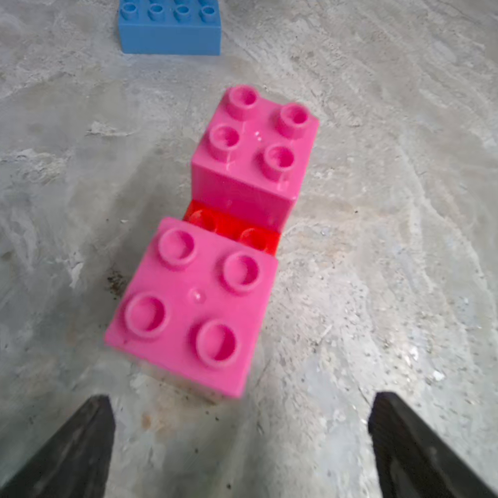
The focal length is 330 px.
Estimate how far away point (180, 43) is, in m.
0.215
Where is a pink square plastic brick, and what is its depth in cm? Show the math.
Location: (189, 319)
Endpoints: (131, 280), (260, 331)
Size in pixels = sqrt((260 - 131)^2 + (331 - 280)^2) = 139 px
True size ≈ 3.1 cm
Distance from the camera = focal length * true size / size in pixels = 330 * 3.1 / 139 = 7.4 cm
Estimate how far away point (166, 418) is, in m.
0.131
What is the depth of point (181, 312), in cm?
7.4
